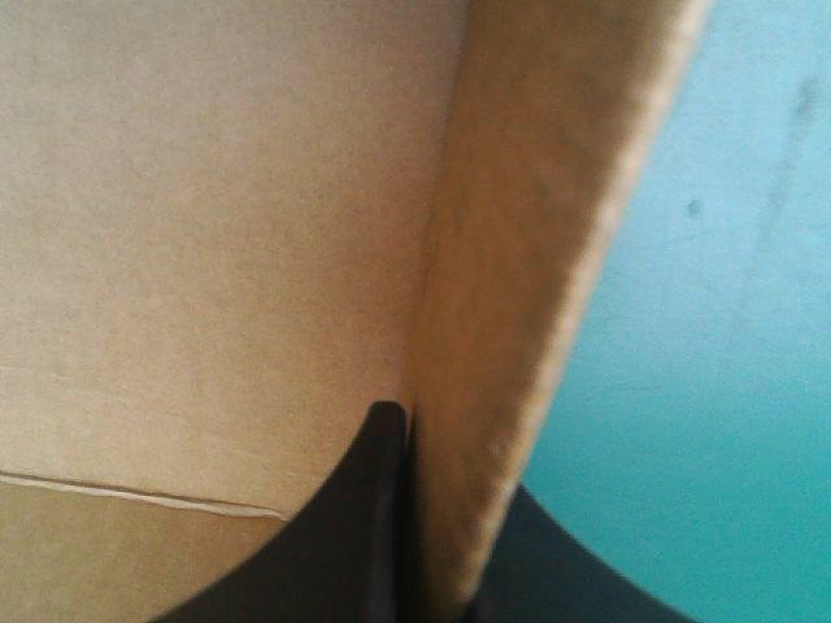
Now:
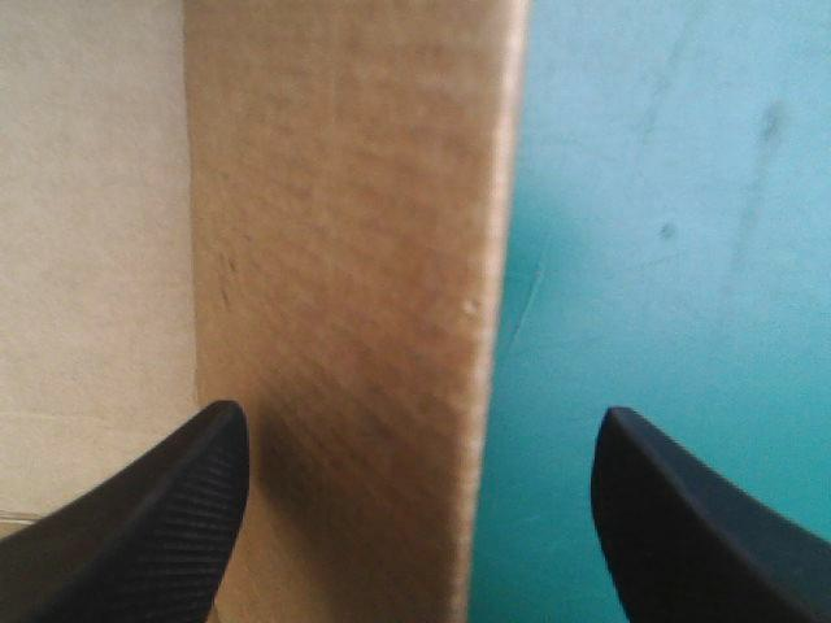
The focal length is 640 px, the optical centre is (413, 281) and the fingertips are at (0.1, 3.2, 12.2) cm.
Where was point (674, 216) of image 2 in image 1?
[702, 192]
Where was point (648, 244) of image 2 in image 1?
[674, 220]
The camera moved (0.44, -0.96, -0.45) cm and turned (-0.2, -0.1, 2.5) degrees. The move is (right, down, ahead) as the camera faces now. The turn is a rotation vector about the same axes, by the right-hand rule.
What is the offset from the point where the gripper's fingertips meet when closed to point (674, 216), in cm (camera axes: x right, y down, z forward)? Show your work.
In image 1: (702, 192)
Lens distortion: small
Without the rotation = (702, 192) rotated by (0.2, 0.1, -2.5) degrees = (699, 177)
Disparity in y = 177 - 216 = -39 px
Pixels from centre = 177 - 281 = -104 px
Depth = (focal length * move down - pixels from centre * move ahead) / disparity = (640 * (-0.96) - (-104) * (-0.45)) / (-39) = (-614.4 - 46.8) / (-39) = -661.2 / (-39) = 17.0 cm
Right of the camera = (x - centre x) * depth / focal length = (674 - 413) * 17.0 / 640 = 6.9 cm
Down from the camera = (y - centre y) * depth / focal length = (216 - 281) * 17.0 / 640 = -1.7 cm
Offset = (right, down, depth) - fingertips = (6.9, -1.7, 17.0) - (0.1, 3.2, 12.2) = (6.8, -4.9, 4.8) cm
Between the fingers? no
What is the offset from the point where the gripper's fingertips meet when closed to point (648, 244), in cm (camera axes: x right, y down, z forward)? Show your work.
In image 1: (674, 220)
Lens distortion: small
Without the rotation = (674, 220) rotated by (0.2, 0.1, -2.5) degrees = (672, 206)
Disparity in y = 206 - 244 = -38 px
Pixels from centre = 206 - 281 = -75 px
Depth = (focal length * move down - pixels from centre * move ahead) / disparity = (640 * (-0.96) - (-75) * (-0.45)) / (-38) = (-614.4 - 33.75) / (-38) = -648.15 / (-38) = 17.1 cm
Right of the camera = (x - centre x) * depth / focal length = (648 - 413) * 17.1 / 640 = 6.3 cm
Down from the camera = (y - centre y) * depth / focal length = (244 - 281) * 17.1 / 640 = -1.0 cm
Offset = (right, down, depth) - fingertips = (6.3, -1.0, 17.1) - (0.1, 3.2, 12.2) = (6.2, -4.2, 4.9) cm
Between the fingers? no
